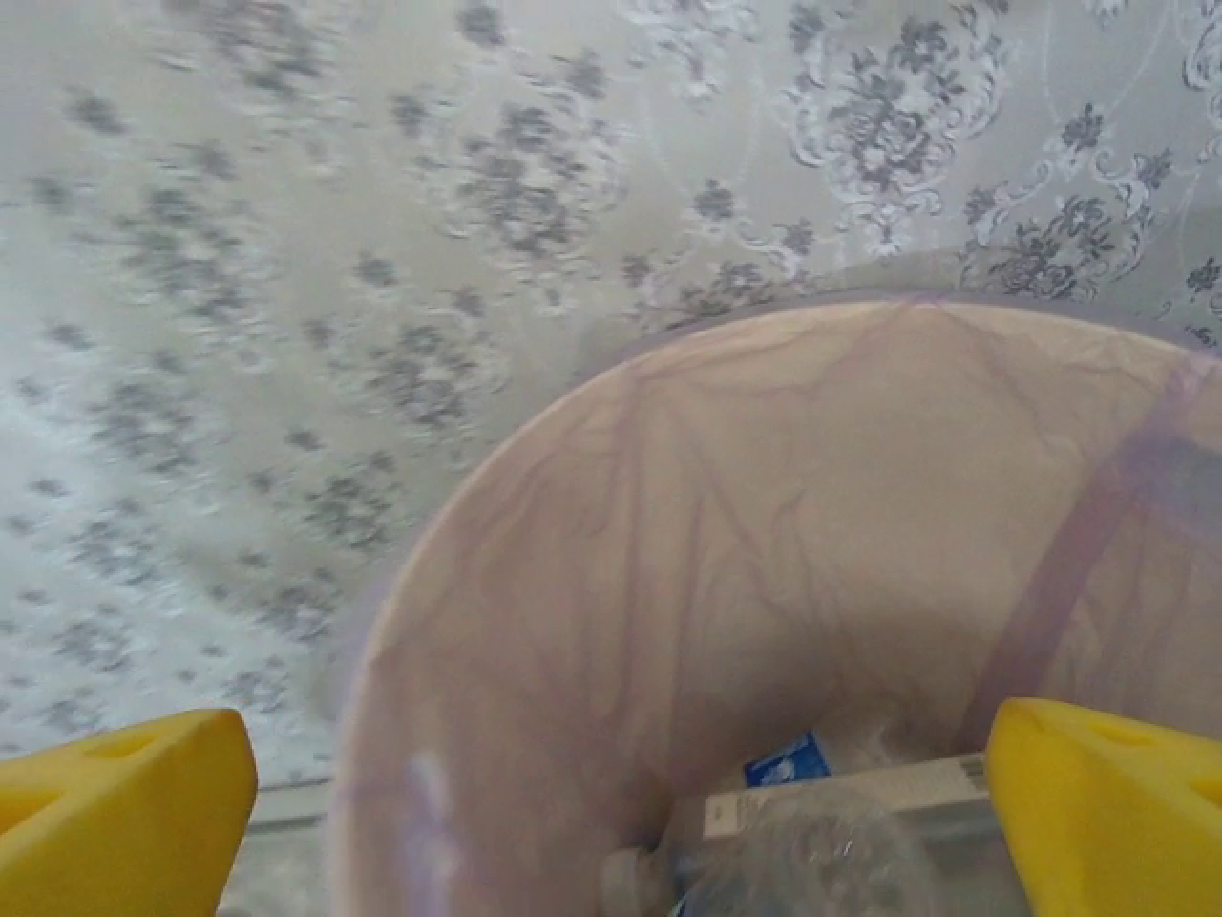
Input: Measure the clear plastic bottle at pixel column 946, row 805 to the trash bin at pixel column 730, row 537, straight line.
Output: Approx. 5.4 in
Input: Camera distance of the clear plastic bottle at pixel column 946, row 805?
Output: Approx. 11.8 in
